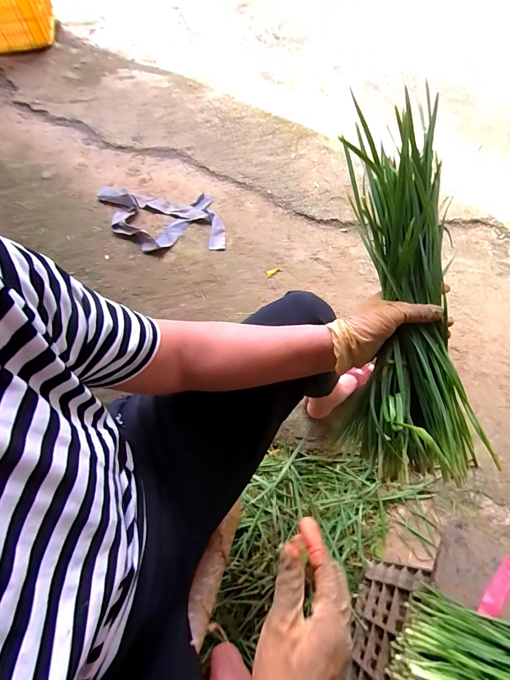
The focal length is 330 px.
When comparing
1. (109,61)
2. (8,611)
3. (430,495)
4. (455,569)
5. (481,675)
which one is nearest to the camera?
(8,611)

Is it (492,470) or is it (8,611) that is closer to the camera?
(8,611)

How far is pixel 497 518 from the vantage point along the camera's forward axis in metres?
0.725

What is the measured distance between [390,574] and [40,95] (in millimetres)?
1759

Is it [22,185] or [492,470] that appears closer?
[492,470]

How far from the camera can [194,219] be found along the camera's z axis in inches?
39.78

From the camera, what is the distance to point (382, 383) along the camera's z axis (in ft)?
1.180

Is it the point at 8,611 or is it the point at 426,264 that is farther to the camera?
the point at 426,264

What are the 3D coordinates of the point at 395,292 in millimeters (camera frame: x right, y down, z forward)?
(155, -52, 361)

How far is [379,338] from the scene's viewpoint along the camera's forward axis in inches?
13.83

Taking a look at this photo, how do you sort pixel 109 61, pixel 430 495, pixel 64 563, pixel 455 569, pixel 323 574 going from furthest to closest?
pixel 109 61 → pixel 430 495 → pixel 455 569 → pixel 323 574 → pixel 64 563

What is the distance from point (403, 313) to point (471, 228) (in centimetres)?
97.6

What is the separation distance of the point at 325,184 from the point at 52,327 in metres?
1.089

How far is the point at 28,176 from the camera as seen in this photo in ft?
3.411

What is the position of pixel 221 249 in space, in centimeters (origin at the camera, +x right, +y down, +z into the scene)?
(-9.8, -26.9, 97.7)

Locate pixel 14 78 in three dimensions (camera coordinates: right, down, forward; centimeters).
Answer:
(-92.1, -100.1, 125.4)

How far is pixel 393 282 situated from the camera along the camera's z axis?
358 millimetres

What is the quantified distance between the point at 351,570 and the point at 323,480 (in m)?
0.172

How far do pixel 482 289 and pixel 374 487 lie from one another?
2.167ft

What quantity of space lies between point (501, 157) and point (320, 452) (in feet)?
4.866

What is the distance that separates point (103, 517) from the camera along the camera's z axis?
232 millimetres

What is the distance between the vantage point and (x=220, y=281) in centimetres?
92.5

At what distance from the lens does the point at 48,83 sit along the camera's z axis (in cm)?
122.7
